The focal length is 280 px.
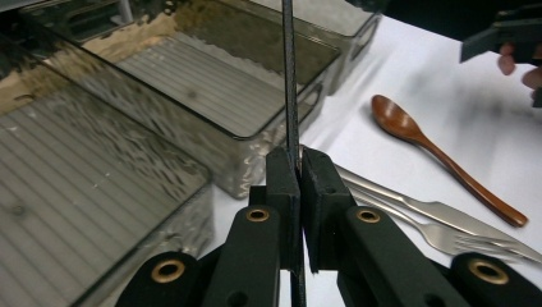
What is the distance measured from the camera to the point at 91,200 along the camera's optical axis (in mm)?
218

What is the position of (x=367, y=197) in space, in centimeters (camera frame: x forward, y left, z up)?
(24.5, -8.5, -3.9)

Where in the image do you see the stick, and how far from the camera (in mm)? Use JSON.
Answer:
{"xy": [289, 77], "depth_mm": 115}

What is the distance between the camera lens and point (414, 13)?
549 mm

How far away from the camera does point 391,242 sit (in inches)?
2.40

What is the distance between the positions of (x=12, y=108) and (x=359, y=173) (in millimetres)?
343

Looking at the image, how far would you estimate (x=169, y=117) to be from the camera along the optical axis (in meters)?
0.210

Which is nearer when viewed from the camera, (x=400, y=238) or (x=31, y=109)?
(x=400, y=238)

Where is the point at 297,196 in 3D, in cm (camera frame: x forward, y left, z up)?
(7.8, -0.7, -1.2)

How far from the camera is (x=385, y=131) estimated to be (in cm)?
31.0

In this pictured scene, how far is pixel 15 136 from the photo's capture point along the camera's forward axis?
0.249 m

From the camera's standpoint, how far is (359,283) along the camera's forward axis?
0.066 metres

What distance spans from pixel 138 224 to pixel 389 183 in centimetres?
22.1

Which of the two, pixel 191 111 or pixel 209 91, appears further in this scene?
pixel 209 91

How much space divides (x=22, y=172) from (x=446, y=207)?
1.196ft

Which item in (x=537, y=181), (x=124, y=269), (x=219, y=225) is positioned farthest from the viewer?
(x=537, y=181)

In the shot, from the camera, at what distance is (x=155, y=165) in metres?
0.204

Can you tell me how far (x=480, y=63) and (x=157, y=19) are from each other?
483 millimetres
